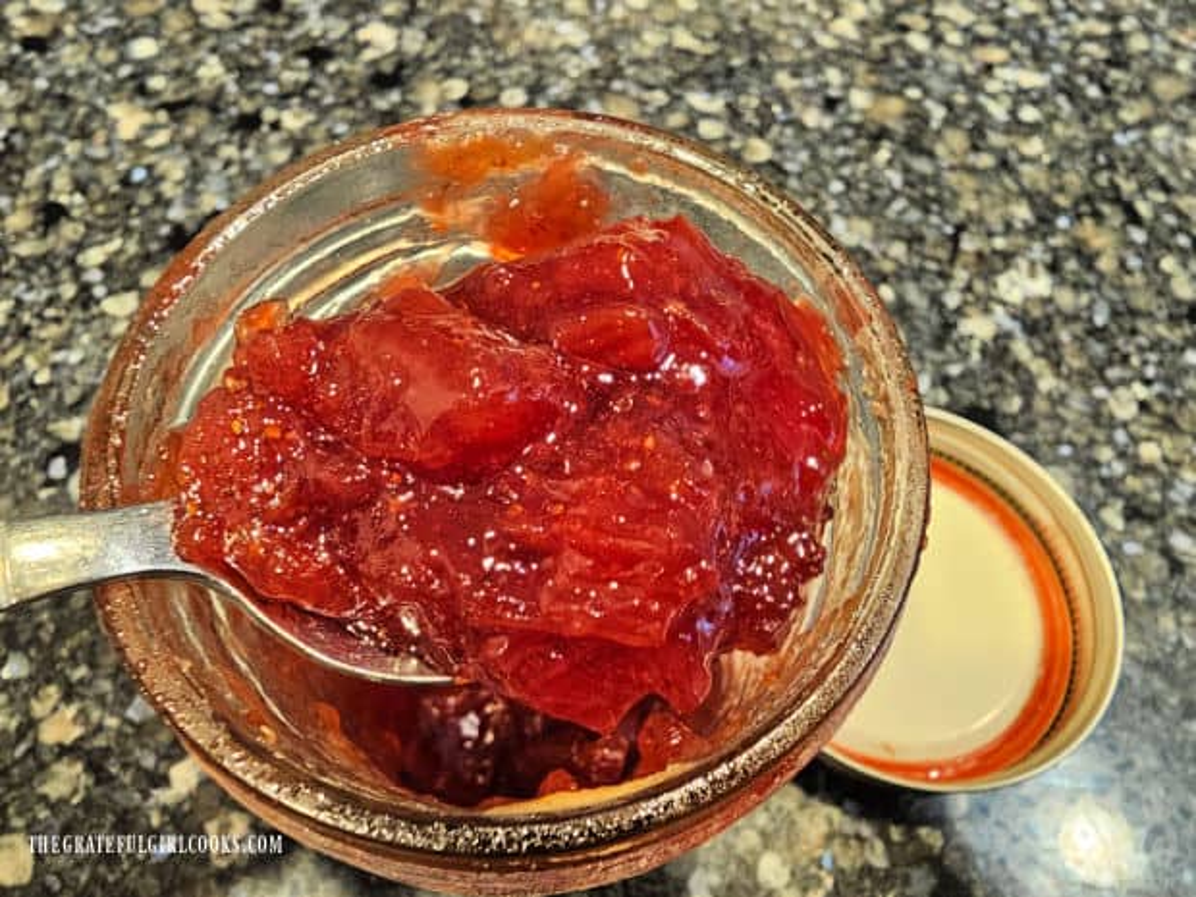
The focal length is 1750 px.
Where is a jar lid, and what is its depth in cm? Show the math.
Location: (990, 629)
Edge pixels: (951, 788), (1029, 460)
Span in pixels = √((1029 − 951)² + (788 − 460)²) = 337 px
True span ≈ 6.0 cm
Distance from the camera = focal length × true span ÷ span in pixels = 1750 × 6.0 ÷ 337 = 31.2 cm
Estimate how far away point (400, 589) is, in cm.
23.7
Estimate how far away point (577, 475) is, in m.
0.236
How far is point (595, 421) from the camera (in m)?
0.242
